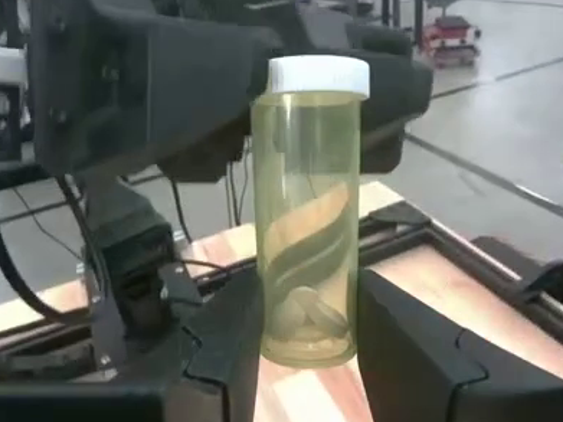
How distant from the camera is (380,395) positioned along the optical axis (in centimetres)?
8.6

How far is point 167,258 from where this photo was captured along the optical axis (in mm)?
498

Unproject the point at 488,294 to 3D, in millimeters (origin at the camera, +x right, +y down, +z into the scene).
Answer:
(236, 95, 544)

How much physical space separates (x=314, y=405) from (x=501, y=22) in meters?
5.705

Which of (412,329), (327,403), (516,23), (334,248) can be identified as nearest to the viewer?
(412,329)

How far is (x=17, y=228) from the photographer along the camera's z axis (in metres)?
2.627

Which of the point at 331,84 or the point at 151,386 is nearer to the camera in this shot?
the point at 151,386

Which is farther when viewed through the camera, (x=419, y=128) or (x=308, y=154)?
(x=419, y=128)

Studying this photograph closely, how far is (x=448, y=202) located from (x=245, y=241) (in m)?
2.105

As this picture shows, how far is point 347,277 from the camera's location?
10.1 cm

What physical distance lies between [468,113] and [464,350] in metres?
3.825

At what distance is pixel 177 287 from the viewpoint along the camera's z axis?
20.48 inches

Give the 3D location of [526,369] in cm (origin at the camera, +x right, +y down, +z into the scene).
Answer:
(3.3, 2.1, 6.4)

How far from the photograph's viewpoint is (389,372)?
8.1cm

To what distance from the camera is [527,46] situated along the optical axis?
4.506 m

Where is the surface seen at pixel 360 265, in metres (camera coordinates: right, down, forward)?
(0.103, 0.072, 0.621)

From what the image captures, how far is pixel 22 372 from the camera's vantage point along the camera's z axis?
0.477m

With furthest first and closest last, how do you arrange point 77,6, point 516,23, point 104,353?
point 516,23, point 104,353, point 77,6

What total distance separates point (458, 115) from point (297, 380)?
3.437 meters

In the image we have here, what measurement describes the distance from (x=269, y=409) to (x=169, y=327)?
0.144 meters

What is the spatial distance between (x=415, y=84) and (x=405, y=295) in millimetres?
66

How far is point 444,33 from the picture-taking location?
16.207 ft

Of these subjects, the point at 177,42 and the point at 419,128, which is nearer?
the point at 177,42
